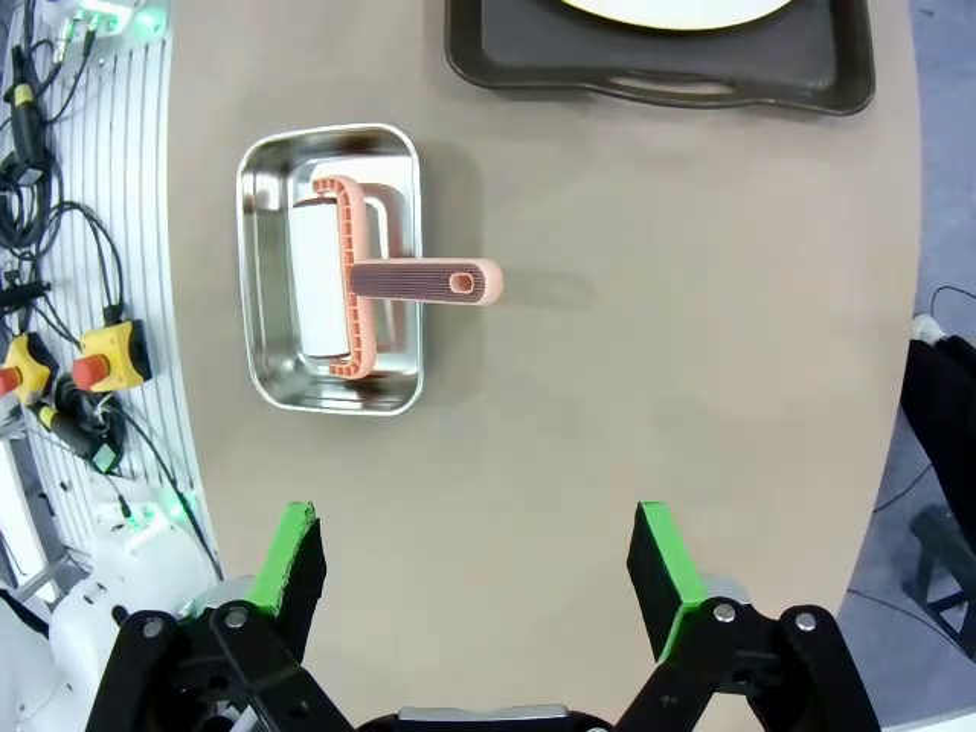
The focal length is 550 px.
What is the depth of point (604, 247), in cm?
35.7
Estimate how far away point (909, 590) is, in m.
1.26
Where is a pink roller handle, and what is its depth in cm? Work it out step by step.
Position in the image: (415, 281)
Edges: (426, 302), (427, 257)
Apparent span = √((427 - 426)² + (302 - 257)²) = 45 px
Real span ≈ 2.4 cm
Distance = focal length × real span / apparent span = 550 × 2.4 / 45 = 29.3 cm
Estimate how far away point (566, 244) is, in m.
0.36
